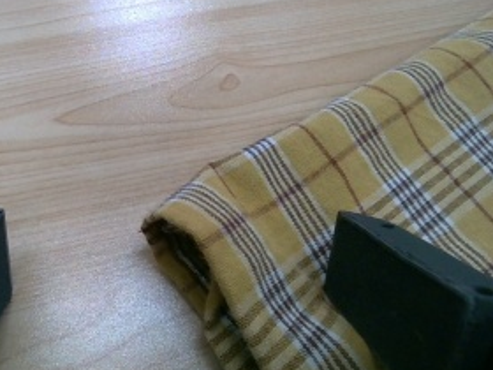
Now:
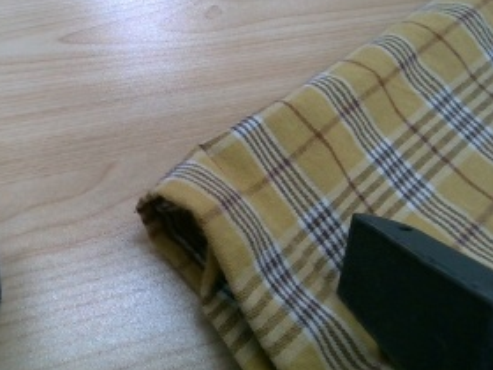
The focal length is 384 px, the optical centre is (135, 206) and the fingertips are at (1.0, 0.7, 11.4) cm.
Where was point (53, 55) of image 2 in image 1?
[48, 141]
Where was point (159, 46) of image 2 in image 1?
[168, 127]
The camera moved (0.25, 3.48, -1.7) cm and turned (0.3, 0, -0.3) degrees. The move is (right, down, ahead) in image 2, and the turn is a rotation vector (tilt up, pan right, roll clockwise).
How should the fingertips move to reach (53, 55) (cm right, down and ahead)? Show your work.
Same point in image 1: (48, 141)
Lens distortion: small
With the camera's turn undone = (48, 141) rotated by (-0.3, 0, 0.3) degrees = (48, 143)
Parallax in y = 143 - 55 = 88 px
Pixels from centre = 143 - 206 = -63 px
Depth = (focal length * move down - pixels from centre * move ahead) / parallax = (384 * 3.48 - (-63) * (-1.7)) / 88 = (1336.32 - 107.1) / 88 = 1229.22 / 88 = 14.0 cm
Right of the camera = (x - centre x) * depth / focal length = (53 - 135) * 14.0 / 384 = -3.0 cm
Down from the camera = (y - centre y) * depth / focal length = (55 - 206) * 14.0 / 384 = -5.5 cm
From the fingertips = (right, down, depth) - fingertips = (-3.0, -5.5, 14.0) - (1.0, 0.7, 11.4) = (-4.0, -6.2, 2.6) cm
Would the fingertips close on that exact spot? no
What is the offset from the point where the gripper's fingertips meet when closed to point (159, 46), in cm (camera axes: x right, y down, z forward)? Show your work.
Same point in image 1: (168, 127)
Lens distortion: small
With the camera's turn undone = (168, 127) rotated by (-0.3, 0, 0.3) degrees = (168, 129)
Parallax in y = 129 - 46 = 83 px
Pixels from centre = 129 - 206 = -77 px
Depth = (focal length * move down - pixels from centre * move ahead) / parallax = (384 * 3.48 - (-77) * (-1.7)) / 83 = (1336.32 - 130.9) / 83 = 1205.42 / 83 = 14.5 cm
Right of the camera = (x - centre x) * depth / focal length = (159 - 135) * 14.5 / 384 = 0.9 cm
Down from the camera = (y - centre y) * depth / focal length = (46 - 206) * 14.5 / 384 = -6.0 cm
From the fingertips = (right, down, depth) - fingertips = (0.9, -6.0, 14.5) - (1.0, 0.7, 11.4) = (-0.1, -6.7, 3.1) cm
Would the fingertips close on that exact spot? no
